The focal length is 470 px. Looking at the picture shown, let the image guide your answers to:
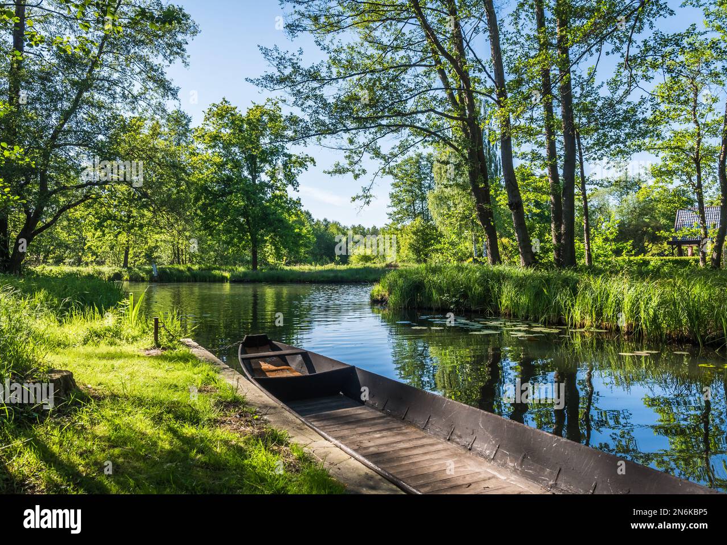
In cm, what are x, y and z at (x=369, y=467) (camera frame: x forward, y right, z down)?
(369, 4, 153)

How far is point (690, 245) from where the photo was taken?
37.9 metres

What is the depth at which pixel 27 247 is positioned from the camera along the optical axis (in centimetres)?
1992

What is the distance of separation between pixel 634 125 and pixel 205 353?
1428 cm

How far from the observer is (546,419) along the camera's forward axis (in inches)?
239

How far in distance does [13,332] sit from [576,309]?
12.4 metres

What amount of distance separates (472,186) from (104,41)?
15.6 metres

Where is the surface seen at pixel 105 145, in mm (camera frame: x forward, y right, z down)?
(18168, -9963, -4894)

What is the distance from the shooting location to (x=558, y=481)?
3810 millimetres

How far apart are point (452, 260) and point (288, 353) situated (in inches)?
1213

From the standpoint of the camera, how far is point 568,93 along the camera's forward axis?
1568cm

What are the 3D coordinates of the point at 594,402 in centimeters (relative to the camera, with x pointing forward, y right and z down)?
(681, 336, 189)

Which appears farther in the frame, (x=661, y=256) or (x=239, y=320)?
(x=661, y=256)

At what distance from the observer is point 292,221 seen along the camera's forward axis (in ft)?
200

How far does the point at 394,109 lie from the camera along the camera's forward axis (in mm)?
17479

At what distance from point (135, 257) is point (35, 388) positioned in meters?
58.4

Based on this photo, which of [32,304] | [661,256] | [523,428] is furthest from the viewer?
[661,256]

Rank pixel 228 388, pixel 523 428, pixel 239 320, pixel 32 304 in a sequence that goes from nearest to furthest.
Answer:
pixel 523 428 → pixel 228 388 → pixel 32 304 → pixel 239 320

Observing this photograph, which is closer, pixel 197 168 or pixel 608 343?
pixel 608 343

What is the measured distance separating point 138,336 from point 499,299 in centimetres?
1148

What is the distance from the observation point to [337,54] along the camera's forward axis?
1716cm

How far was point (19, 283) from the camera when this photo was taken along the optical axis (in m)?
11.5

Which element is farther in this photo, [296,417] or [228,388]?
[228,388]
